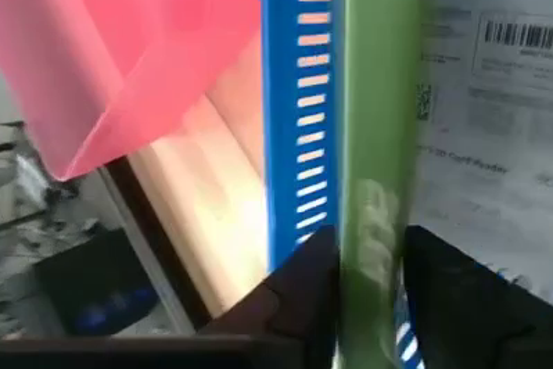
Query: For alignment with the blue basket near (300, 93), is a rightward move of the end effector required?
Result: no
Query: Moving forward 2.5 cm along where it's aimed, does the hand stay short of the white label near (521, 121)?
Result: yes
Query: Before grasping the white label near (521, 121), does the gripper need to go left?
Result: no
Query: how much up/down does the arm need to go, in the gripper's frame, to face the blue basket near (300, 93) straight on
Result: up 2.7 cm
Query: Check the wrist cam and decide if the hand goes up or down to aim at the green strip near (373, 121).
Result: up
Query: How far forward of the tool tip is the blue basket near (300, 93), along the tool axis?
Result: 5.3 cm
Query: To aim at the white label near (521, 121), must I shift up or down in what my camera sees?
Result: up
